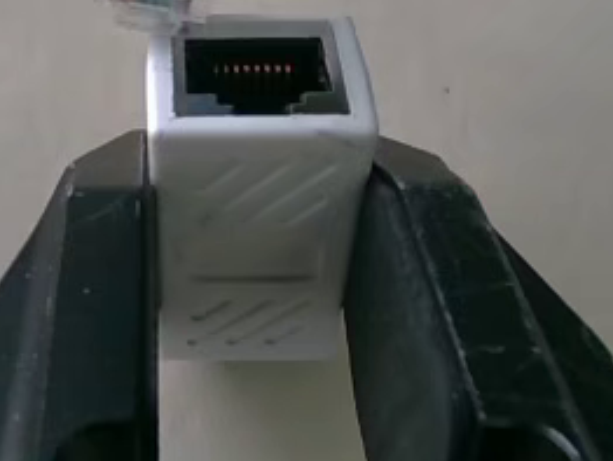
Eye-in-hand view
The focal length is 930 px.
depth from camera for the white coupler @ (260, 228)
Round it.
Approximately 4 inches.
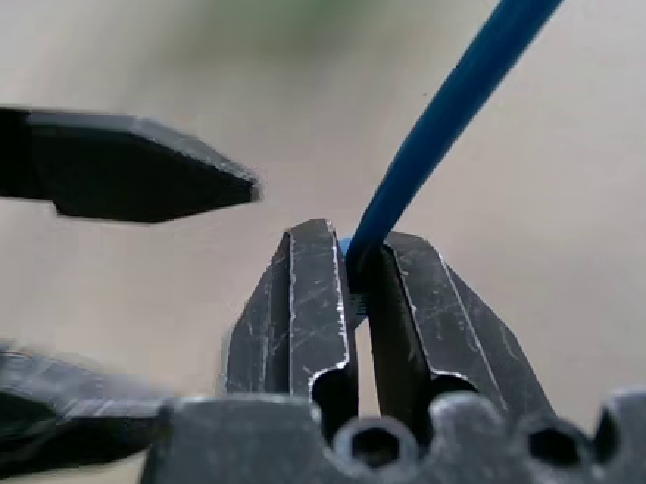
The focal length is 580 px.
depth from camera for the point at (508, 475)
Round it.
Approximately 2 inches.
